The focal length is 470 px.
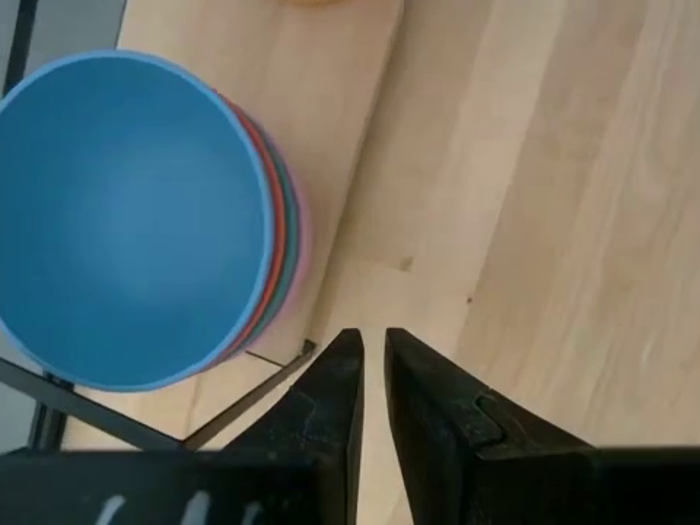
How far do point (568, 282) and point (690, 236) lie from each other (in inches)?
3.02

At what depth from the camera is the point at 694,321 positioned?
0.301 meters

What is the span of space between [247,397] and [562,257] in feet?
0.724

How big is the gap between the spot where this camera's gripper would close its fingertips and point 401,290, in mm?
235

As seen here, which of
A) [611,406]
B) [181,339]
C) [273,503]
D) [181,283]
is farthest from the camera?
[611,406]

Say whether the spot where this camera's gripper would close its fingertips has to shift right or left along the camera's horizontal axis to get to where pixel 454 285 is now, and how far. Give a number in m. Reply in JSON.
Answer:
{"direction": "right", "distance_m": 0.066}

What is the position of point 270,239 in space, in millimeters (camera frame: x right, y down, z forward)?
(-33, -9, 194)

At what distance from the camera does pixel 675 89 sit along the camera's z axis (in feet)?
0.977

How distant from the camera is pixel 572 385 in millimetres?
318

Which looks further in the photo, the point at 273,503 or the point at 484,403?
the point at 484,403

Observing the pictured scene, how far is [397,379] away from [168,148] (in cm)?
20.0

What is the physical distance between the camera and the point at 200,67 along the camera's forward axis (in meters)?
0.321

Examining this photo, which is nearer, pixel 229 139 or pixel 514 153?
pixel 229 139

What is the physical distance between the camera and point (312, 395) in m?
0.070

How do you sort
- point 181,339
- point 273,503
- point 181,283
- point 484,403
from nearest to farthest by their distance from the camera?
point 273,503, point 484,403, point 181,339, point 181,283

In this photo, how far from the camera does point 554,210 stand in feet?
1.039

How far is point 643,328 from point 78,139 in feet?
1.150

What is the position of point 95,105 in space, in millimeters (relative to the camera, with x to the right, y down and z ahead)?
(-122, -75, 222)

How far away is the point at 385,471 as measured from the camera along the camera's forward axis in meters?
0.350

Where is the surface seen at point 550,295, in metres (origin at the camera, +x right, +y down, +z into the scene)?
(0.134, 0.022, 0.319)

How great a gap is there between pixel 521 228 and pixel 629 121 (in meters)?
0.093

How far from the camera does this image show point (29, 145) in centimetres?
22.0

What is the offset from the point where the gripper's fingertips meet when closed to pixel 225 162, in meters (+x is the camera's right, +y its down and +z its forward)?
(-0.071, -0.071, 0.130)

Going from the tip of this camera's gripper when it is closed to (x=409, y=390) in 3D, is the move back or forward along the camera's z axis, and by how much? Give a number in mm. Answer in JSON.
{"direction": "back", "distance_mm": 24}

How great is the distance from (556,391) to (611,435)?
44 millimetres

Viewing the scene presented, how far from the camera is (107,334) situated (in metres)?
0.230

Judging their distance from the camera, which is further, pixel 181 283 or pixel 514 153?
pixel 514 153
